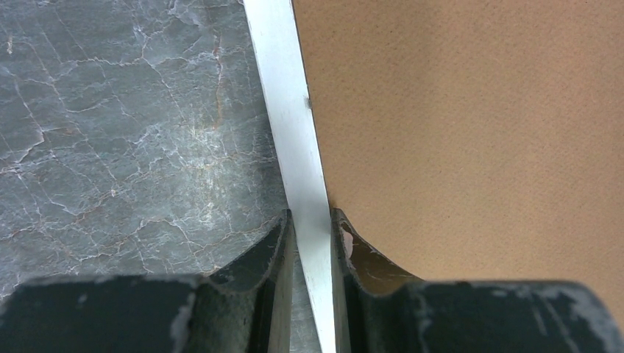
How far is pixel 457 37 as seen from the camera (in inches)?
5.52

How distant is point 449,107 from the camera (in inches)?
5.87

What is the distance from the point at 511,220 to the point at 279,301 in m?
0.153

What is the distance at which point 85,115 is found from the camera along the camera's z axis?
143 mm

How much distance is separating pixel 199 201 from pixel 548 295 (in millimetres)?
153

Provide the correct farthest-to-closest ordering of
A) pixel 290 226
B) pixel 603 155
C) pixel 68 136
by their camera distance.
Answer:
pixel 603 155, pixel 68 136, pixel 290 226

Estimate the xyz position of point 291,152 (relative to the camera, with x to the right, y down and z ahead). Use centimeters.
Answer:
(-1.2, -1.2, 15.2)

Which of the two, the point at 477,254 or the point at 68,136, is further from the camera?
the point at 477,254

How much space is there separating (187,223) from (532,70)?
184mm

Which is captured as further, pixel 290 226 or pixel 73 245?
pixel 73 245

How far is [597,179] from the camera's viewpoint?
0.168 m

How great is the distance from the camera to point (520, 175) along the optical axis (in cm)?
16.3

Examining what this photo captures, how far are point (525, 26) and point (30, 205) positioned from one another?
245 millimetres

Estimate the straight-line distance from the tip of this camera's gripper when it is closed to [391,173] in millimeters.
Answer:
44

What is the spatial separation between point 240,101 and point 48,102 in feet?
0.273

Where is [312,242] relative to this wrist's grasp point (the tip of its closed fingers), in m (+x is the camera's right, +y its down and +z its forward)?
(-0.001, 0.016, 0.018)

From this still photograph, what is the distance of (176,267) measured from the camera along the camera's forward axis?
169 mm

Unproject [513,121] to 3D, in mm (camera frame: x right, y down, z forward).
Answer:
(96, -27, 154)

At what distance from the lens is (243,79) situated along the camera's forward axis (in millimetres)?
148

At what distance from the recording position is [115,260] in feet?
0.536

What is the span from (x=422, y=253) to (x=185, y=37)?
6.20 inches

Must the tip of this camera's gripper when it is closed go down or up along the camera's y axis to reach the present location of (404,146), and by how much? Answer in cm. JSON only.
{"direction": "up", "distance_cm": 3.3}

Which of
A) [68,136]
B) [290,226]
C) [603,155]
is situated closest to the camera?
[290,226]

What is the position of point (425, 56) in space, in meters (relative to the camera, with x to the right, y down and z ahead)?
(0.049, -0.054, 0.142)

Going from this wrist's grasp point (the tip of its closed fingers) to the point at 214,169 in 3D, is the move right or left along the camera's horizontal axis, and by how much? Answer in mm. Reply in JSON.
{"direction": "left", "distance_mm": 49}

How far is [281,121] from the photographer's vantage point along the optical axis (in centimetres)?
14.7

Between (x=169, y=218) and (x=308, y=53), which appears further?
(x=169, y=218)
